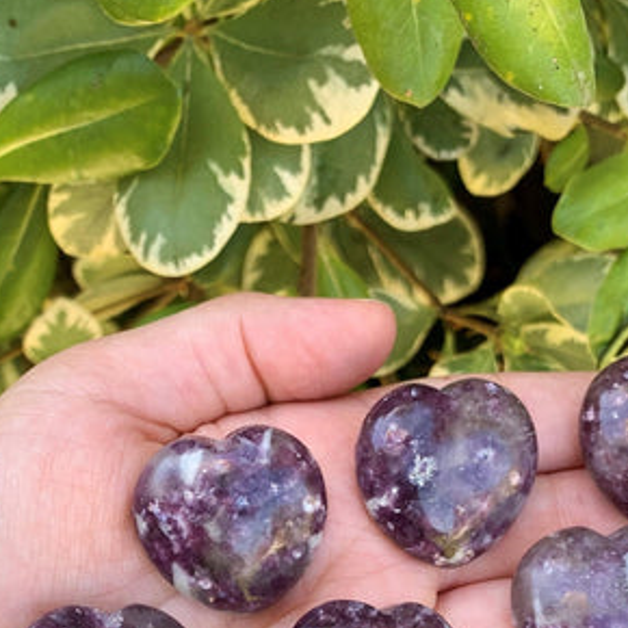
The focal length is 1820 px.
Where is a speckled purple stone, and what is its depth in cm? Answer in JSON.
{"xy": [232, 516], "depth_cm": 29.8}
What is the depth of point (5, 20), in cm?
29.7
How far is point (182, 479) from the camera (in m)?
0.300
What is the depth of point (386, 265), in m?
0.359
